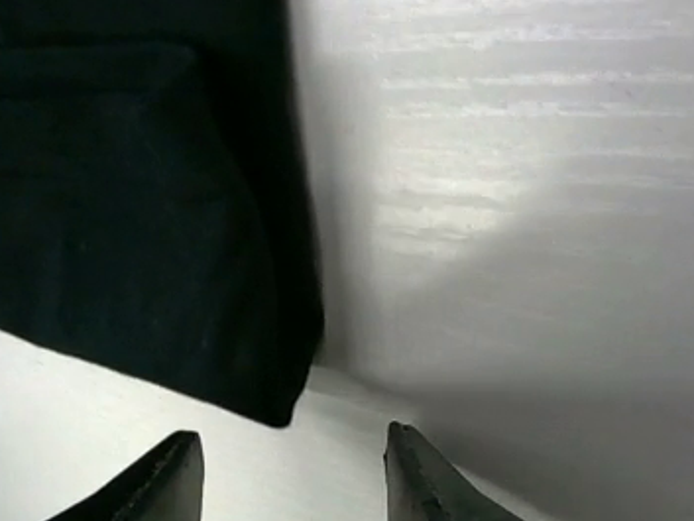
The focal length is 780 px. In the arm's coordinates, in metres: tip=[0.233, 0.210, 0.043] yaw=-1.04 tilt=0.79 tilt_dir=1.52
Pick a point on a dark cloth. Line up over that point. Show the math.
Dark cloth: at (8, 81)
Where the gripper would land: (356, 402)
Gap right in the image ~ -0.086 m
Gap up in the image ~ 0.059 m
Image right, in the arm's axes = (cos(yaw), sin(yaw)) = (cos(-1.04), sin(-1.04)) = (0.506, -0.862)
Image up, in the arm's axes = (-sin(yaw), cos(yaw)) = (0.862, 0.506)
Move = gap right * image right + gap up * image up = -0.086 * (0.506, -0.862) + 0.059 * (0.862, 0.506) = (0.007, 0.104) m
Target = tip + move = (0.233, 0.210) + (0.007, 0.104) = (0.240, 0.314) m
Length of the move = sqrt(0.007**2 + 0.104**2) = 0.104 m
Already lined up (within 0.02 m)? 0.104 >= 0.02, so no
